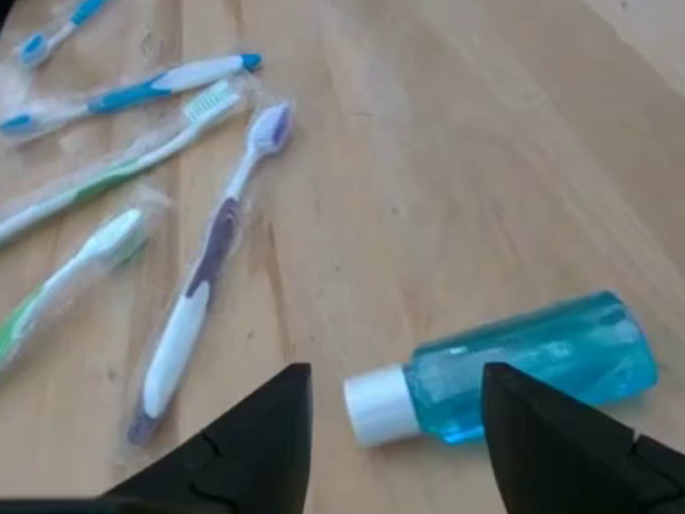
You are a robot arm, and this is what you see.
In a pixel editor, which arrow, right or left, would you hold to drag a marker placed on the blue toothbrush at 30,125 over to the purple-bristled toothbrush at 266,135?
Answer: right
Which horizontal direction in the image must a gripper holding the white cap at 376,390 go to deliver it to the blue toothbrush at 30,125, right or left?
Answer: left
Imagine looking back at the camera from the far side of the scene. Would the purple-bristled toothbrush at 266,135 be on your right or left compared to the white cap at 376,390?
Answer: right
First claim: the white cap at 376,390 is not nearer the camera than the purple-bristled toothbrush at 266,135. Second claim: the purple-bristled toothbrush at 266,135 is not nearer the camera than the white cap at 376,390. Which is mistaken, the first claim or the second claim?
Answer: the first claim
